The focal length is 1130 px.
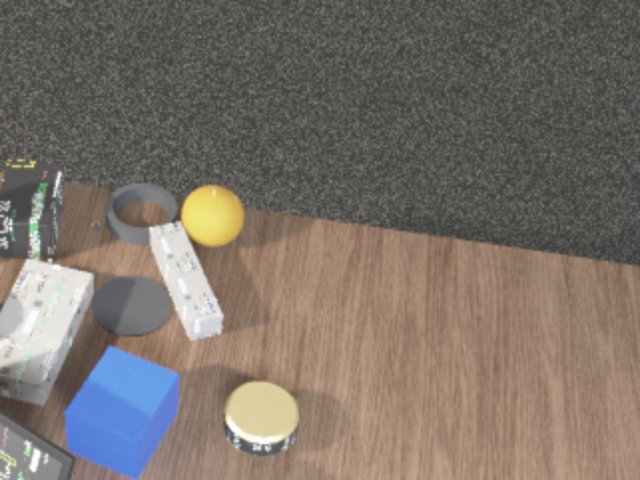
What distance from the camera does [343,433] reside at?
130.4 cm

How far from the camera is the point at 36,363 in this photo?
1270mm

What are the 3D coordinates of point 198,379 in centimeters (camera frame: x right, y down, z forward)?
(-14.4, 16.6, 133.1)

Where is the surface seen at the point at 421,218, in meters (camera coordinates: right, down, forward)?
(0.250, -0.054, 2.842)

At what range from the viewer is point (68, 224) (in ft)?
4.865

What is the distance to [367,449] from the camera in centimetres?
129.2

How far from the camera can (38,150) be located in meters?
2.855

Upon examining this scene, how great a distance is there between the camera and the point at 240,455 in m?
1.264

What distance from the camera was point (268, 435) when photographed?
1.246 m

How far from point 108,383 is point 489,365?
0.473 meters

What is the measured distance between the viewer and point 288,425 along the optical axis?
1259mm

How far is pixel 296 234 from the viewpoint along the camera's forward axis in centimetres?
152.0

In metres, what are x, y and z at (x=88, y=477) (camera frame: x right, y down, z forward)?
(-0.253, 0.261, 1.219)
